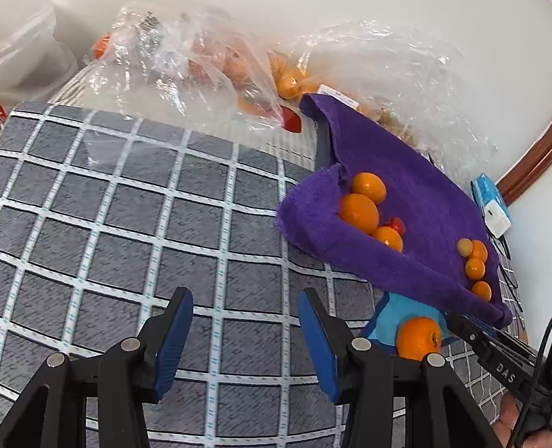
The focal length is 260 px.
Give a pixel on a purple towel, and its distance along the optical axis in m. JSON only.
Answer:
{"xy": [399, 195], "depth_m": 0.303}

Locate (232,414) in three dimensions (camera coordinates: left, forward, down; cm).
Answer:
(2.1, 11.7, 10.5)

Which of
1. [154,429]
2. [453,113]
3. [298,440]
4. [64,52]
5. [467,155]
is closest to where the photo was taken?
[154,429]

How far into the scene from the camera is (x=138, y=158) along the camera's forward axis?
0.171 meters

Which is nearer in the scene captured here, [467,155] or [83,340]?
[83,340]

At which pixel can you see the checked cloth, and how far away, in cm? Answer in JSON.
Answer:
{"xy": [100, 229], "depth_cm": 13.8}

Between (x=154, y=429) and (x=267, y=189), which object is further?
(x=267, y=189)

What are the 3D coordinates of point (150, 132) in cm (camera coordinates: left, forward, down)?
(9.7, 18.2, -7.3)

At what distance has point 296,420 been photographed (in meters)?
0.127

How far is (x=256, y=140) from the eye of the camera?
25.0cm

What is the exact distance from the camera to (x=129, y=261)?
13.8 centimetres

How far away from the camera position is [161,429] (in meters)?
0.097

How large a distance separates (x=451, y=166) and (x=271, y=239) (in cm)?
45.1

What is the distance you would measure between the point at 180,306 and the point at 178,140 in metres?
0.145

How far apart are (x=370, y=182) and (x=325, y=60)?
0.203m

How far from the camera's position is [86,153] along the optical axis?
15.2 centimetres

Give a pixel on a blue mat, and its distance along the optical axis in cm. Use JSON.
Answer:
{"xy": [388, 317], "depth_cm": 20.1}

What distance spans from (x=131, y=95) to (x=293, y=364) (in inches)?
9.34

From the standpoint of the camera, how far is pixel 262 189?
208mm

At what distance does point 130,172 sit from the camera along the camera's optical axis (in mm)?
165
